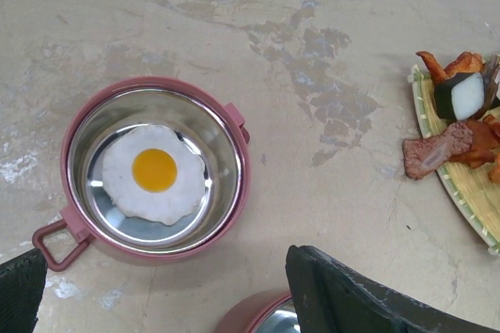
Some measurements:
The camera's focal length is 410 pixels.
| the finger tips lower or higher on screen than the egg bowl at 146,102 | lower |
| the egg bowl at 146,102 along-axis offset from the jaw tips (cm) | 20 |
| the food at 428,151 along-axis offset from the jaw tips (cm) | 23 |
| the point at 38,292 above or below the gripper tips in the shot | below |
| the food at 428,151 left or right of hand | right |
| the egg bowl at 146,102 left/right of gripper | left |
